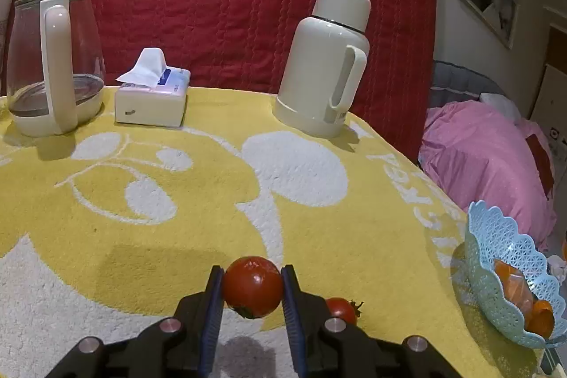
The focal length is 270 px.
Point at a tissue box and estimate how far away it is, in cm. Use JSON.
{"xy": [152, 97], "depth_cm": 31.3}
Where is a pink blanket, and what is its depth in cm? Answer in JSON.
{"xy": [486, 163], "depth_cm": 85.5}
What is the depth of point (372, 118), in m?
1.017
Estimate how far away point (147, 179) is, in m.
0.245
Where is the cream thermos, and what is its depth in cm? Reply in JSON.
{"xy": [326, 61], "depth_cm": 35.2}
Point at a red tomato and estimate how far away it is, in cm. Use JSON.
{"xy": [253, 285], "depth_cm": 11.1}
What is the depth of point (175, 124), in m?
0.341
